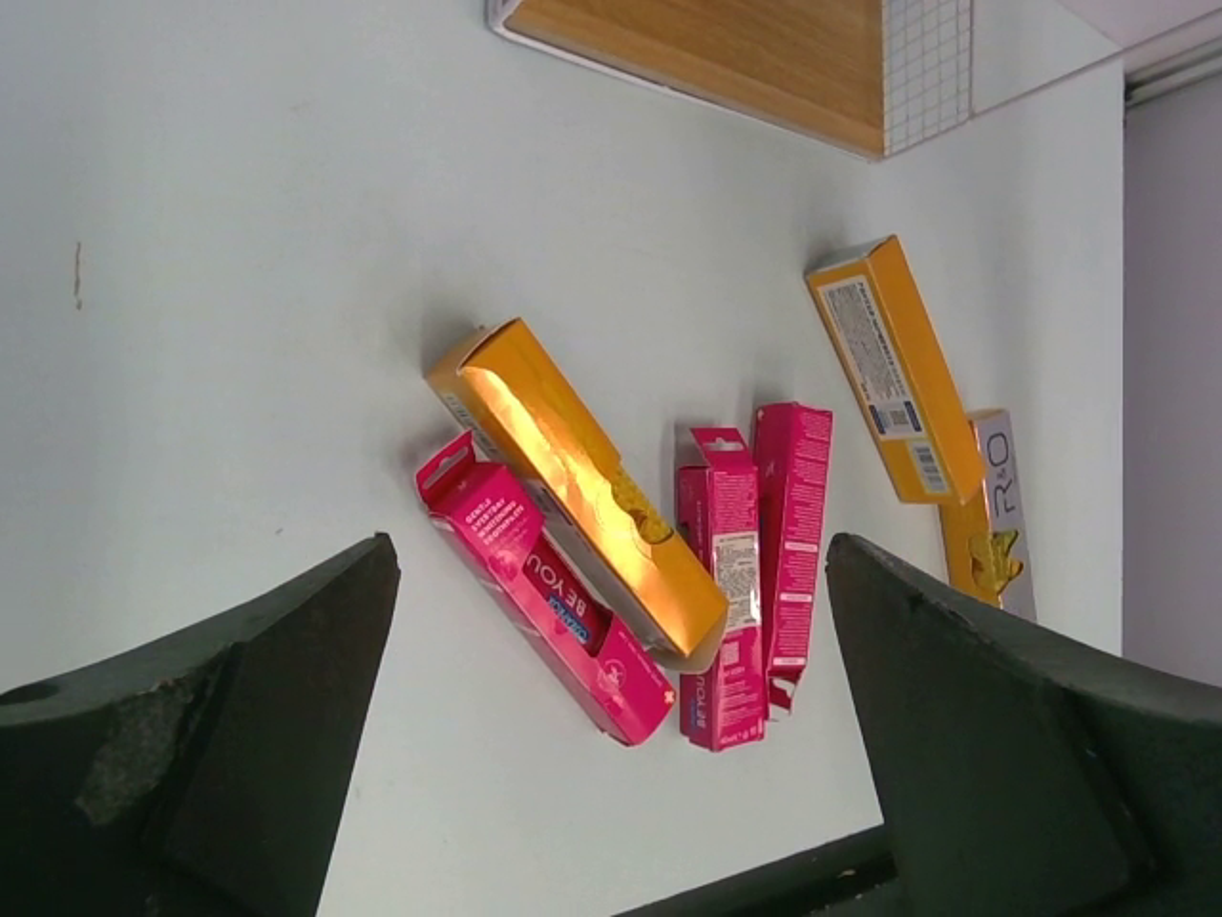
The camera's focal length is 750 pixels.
Looking at the image, the pink carton @ (478,501) is positioned relative to the box @ (863,287) in this vertical direction: down.
Judged by distance to the camera, the orange carton @ (499,381) versus the box @ (863,287) is closer.
In this photo, the way the box @ (863,287) must go, left or right, to reach the pink carton @ (478,501) is left.
Taking the box @ (863,287) as reference, the orange carton @ (499,381) appears on the left side in the photo.
